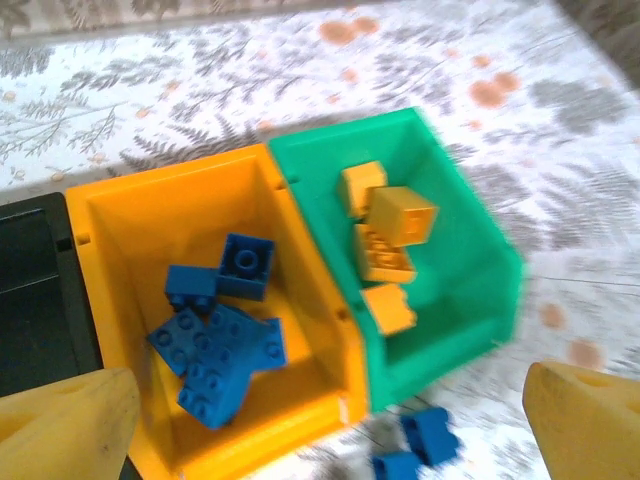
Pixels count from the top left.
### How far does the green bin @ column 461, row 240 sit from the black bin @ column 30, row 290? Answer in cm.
30.0 cm

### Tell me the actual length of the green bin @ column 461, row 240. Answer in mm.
181 mm

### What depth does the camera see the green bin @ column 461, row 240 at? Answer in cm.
28.0 cm

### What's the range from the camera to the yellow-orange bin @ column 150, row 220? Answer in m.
0.254 m

